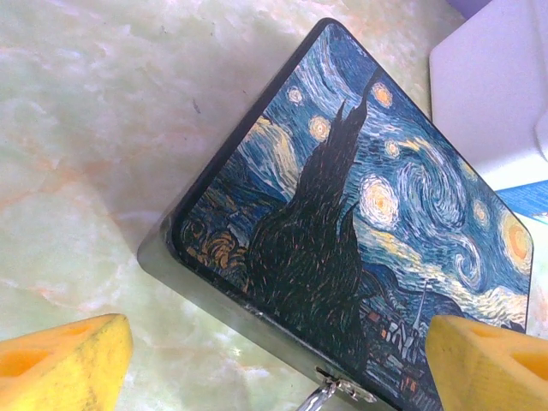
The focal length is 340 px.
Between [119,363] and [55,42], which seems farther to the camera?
[55,42]

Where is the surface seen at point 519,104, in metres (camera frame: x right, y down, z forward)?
(0.216, -0.089, 0.293)

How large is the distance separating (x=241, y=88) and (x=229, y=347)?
19.0 centimetres

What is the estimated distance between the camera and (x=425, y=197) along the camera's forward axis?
0.212 metres

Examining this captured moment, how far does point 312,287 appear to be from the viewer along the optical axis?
15.4cm

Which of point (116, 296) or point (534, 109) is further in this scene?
point (534, 109)

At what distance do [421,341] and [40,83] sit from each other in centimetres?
26.1

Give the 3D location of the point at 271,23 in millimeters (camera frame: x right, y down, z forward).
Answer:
(-3, -161, 297)

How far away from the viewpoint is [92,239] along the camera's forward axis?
19.0 centimetres

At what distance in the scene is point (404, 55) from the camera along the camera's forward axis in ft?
1.293

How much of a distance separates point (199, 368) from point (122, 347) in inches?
5.06

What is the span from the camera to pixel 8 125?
0.597 feet

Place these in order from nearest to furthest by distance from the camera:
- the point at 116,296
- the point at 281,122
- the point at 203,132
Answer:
the point at 281,122
the point at 116,296
the point at 203,132

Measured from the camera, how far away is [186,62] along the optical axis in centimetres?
24.5

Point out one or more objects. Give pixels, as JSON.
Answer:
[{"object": "latch", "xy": [339, 390]}]

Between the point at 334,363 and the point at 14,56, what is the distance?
239mm

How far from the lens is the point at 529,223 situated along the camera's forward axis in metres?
0.452

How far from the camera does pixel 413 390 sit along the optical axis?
0.171 m
